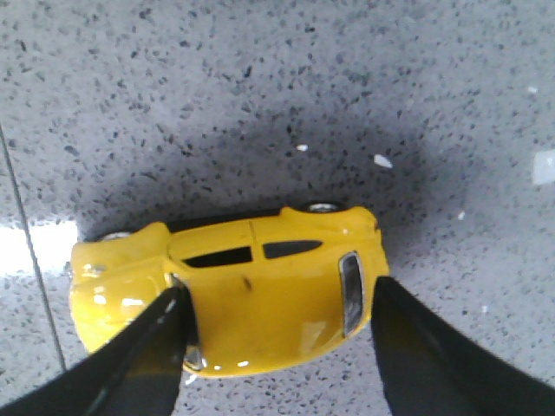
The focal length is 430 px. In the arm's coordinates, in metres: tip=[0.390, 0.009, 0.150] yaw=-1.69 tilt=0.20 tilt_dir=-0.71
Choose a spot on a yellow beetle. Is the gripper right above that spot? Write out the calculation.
Yellow beetle: pixel (280, 285)
Spot straight below the gripper: (285, 315)
Offset right in the picture ≈ -0.001 m
Offset up in the picture ≈ 0.010 m
Picture right, in the arm's axes = (cos(yaw), sin(yaw)) = (cos(-1.69), sin(-1.69)) = (-0.119, -0.993)
Picture up, in the arm's axes = (-sin(yaw), cos(yaw)) = (0.993, -0.119)
Move = offset right · picture right + offset up · picture up = -0.001 · (-0.119, -0.993) + 0.010 · (0.993, -0.119) = (0.010, 0.000) m
New position = tip + move = (0.390, 0.009) + (0.010, 0.000) = (0.400, 0.009) m
Distance to move = √(0.010² + 0.000²) = 0.010 m
Lined up (within 0.02 m)? 0.010 < 0.02, so yes
